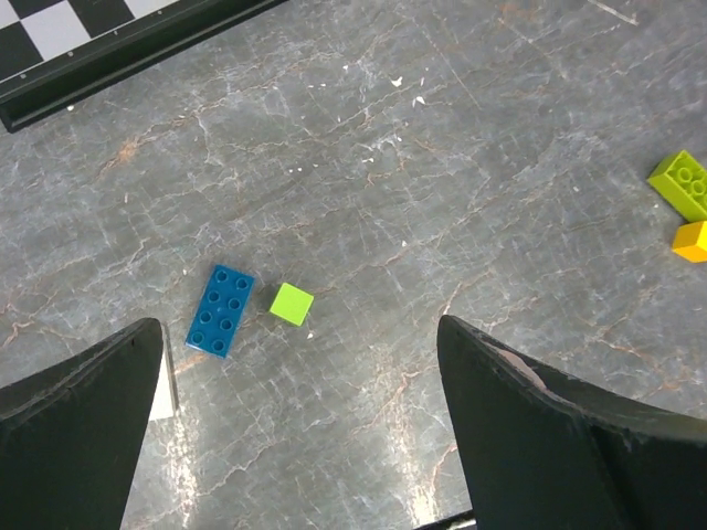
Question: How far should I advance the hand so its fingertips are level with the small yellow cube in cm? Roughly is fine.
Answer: Around 19 cm.

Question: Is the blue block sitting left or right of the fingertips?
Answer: Left.

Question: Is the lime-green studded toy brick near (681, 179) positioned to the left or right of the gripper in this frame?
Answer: Right.

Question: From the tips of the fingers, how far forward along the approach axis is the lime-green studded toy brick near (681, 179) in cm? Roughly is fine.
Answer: Around 24 cm.

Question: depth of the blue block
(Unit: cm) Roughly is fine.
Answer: Around 35 cm.

